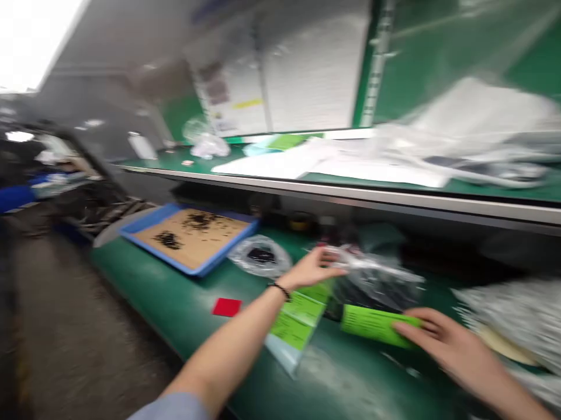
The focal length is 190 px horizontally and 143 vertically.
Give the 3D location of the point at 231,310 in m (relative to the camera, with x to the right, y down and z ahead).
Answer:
(-0.130, 0.353, 0.469)

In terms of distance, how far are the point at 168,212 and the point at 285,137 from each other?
2.507ft

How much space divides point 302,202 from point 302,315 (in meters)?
0.50

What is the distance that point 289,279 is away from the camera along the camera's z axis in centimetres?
37.5

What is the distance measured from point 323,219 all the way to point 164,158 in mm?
769

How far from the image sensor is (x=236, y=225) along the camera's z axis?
788 millimetres

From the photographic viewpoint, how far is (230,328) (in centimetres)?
28.0

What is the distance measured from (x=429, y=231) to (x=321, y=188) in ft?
1.94

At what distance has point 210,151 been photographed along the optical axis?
1.740 feet

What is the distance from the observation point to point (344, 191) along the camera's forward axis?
0.29 m

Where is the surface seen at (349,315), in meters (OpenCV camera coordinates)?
(0.109, 0.229, 0.328)

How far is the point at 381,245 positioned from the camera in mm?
599

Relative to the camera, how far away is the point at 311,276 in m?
0.39

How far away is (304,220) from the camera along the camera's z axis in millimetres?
761

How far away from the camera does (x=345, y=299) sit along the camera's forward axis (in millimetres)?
471

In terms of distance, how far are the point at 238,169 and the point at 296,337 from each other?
501 mm

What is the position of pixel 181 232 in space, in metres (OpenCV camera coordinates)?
(-0.438, 0.134, 0.758)

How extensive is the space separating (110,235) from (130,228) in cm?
53.5
